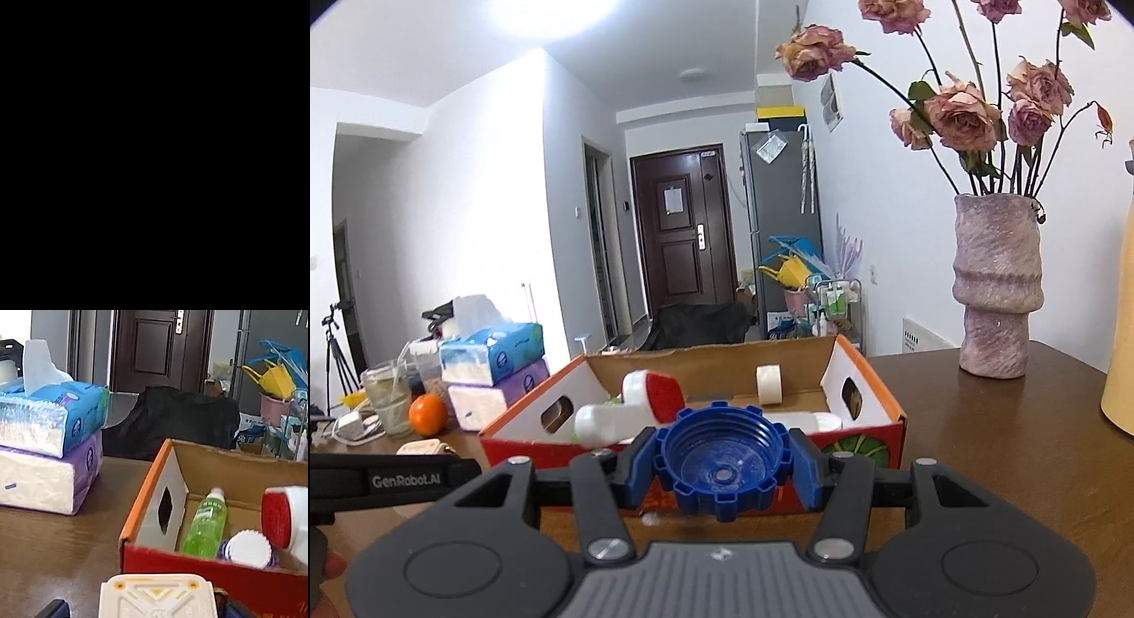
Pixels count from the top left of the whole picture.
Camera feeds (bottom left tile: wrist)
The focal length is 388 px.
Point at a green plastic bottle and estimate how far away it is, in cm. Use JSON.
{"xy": [205, 523], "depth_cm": 35.5}
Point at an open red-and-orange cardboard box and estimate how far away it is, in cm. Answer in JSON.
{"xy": [299, 590], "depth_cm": 23.1}
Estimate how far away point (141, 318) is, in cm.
428.2
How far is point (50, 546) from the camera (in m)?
0.359
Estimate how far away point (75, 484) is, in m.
0.399
